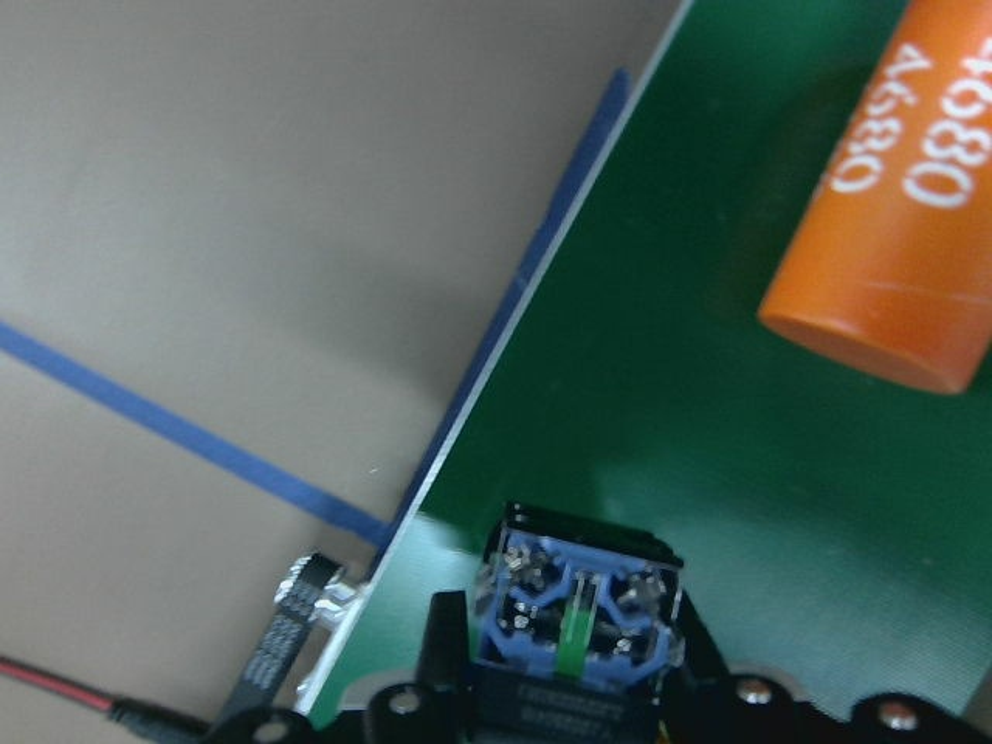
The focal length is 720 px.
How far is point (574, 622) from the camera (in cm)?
13.7
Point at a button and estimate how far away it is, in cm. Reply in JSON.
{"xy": [577, 613], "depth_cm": 13.7}
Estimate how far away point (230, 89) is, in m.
0.262
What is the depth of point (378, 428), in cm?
26.5
